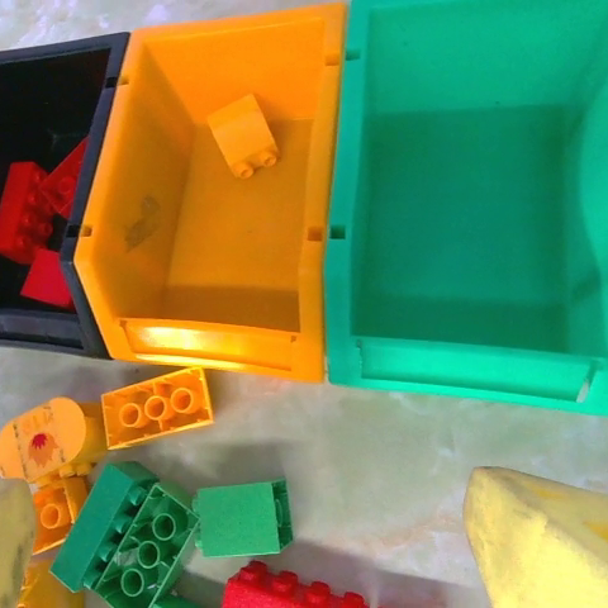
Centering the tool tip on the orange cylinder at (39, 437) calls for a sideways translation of 115 mm to the left.
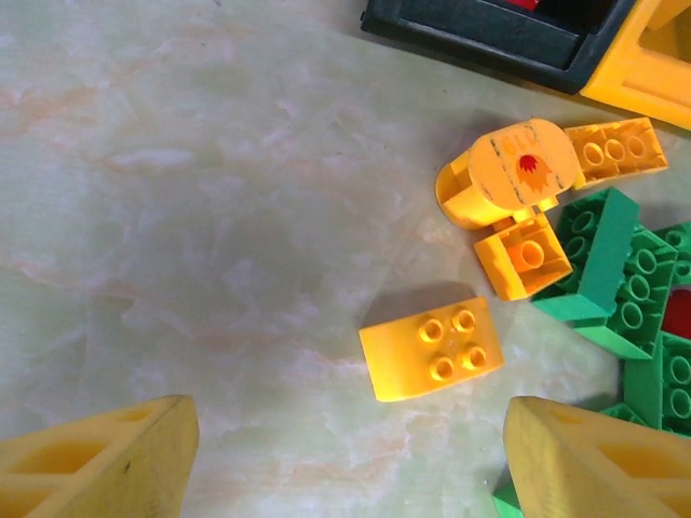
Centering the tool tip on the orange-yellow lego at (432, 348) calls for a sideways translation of 34 mm to the right.
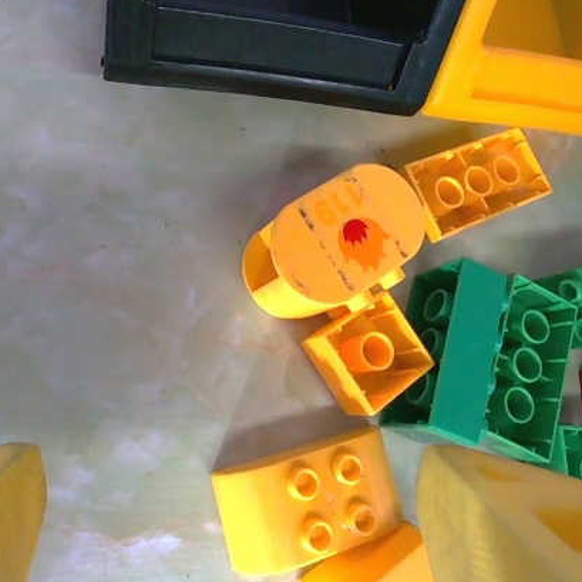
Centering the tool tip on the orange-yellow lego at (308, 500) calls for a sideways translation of 25 mm to the right.
